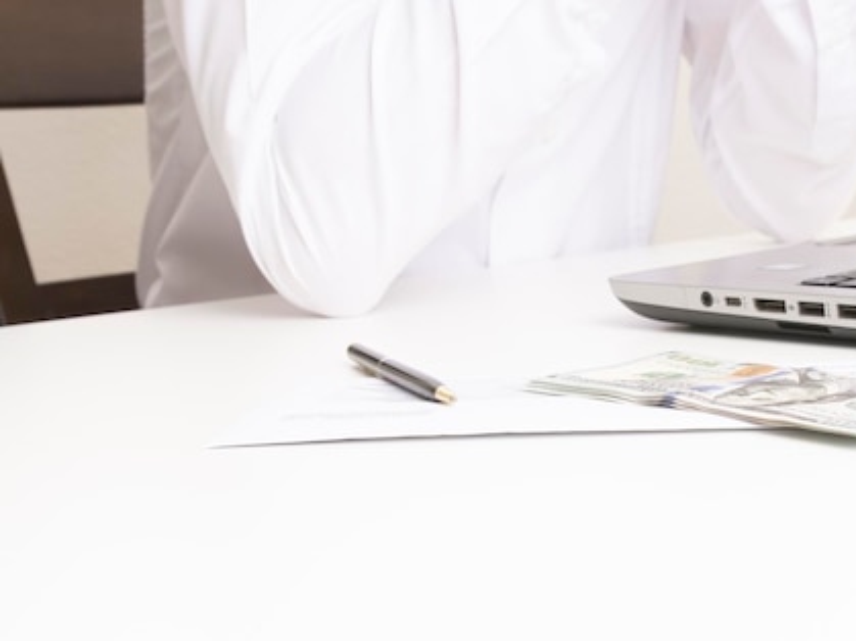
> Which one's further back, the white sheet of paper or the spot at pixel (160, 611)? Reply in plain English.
Comparing the spot at pixel (160, 611) and the white sheet of paper, the more distant object is the white sheet of paper.
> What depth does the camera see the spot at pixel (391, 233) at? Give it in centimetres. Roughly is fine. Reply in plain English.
The image puts the spot at pixel (391, 233) at a depth of 108 cm.
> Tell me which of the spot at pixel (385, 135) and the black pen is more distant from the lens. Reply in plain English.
Comparing the spot at pixel (385, 135) with the black pen, the object at greater depth is the spot at pixel (385, 135).
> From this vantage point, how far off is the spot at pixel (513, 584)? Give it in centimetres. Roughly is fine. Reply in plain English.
From the viewpoint of this photo, the spot at pixel (513, 584) is 61 cm away.
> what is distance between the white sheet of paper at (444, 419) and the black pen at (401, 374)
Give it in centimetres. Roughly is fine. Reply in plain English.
The estimated distance from the black pen at (401, 374) to the white sheet of paper at (444, 419) is 6 cm.
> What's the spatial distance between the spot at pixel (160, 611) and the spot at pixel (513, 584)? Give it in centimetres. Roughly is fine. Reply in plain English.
The straight-line distance between the spot at pixel (160, 611) and the spot at pixel (513, 584) is 10 cm.
